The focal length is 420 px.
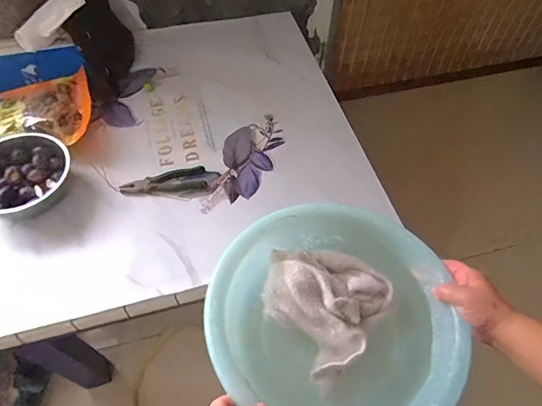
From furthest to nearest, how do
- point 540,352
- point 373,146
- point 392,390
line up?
point 373,146 → point 392,390 → point 540,352

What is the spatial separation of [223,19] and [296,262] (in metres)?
1.091

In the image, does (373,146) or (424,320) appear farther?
(373,146)

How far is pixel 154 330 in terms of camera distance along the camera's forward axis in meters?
1.376

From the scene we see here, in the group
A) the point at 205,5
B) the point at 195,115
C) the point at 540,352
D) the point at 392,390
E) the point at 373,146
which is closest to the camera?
the point at 540,352

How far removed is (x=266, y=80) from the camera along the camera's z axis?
1.215m

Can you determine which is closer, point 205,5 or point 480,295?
point 480,295

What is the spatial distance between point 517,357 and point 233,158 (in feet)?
2.431

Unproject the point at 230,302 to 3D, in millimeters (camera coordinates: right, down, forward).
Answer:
(-53, 129, 537)

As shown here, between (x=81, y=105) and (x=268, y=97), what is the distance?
49.0cm

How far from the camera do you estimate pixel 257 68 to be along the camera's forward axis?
1.247 metres

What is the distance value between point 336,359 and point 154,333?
98.9 centimetres

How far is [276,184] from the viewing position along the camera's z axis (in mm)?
1007

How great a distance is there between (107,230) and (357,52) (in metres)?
1.365

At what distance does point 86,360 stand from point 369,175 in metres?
0.916

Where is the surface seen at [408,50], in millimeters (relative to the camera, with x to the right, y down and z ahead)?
(626, -692, 1893)

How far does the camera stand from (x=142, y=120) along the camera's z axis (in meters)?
1.127

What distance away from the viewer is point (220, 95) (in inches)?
46.75

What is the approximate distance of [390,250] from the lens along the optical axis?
588 millimetres

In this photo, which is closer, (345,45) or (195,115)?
(195,115)

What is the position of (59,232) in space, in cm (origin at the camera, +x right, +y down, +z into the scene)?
(-46.4, 6.5, 92.1)

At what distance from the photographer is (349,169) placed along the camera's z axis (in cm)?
102.5

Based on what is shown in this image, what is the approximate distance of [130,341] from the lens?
1.327 m
